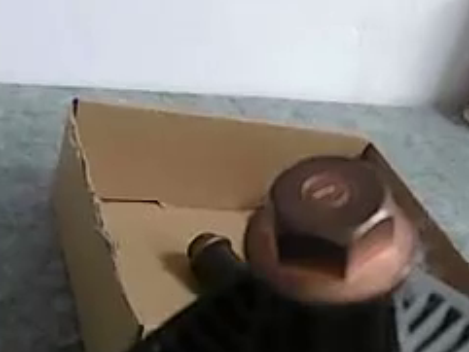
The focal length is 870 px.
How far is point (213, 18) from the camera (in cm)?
55.7
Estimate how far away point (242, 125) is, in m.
0.42
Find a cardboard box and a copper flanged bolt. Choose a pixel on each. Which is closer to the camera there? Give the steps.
Cardboard box: at (150, 177), depth: about 41.9 cm
Copper flanged bolt: at (327, 240), depth: about 9.6 cm
Compare the depths: 9.6 < 41.9
Closer to the camera: copper flanged bolt
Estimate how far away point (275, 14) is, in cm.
58.2
